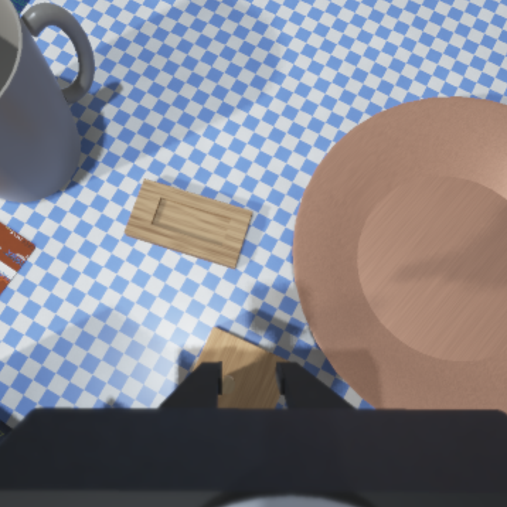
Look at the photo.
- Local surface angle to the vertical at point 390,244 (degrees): 90
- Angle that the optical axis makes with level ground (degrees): 76
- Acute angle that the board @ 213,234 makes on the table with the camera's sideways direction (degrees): 17
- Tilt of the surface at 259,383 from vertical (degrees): 90
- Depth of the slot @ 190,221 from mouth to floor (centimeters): 0.3
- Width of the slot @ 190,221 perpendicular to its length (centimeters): 2.0
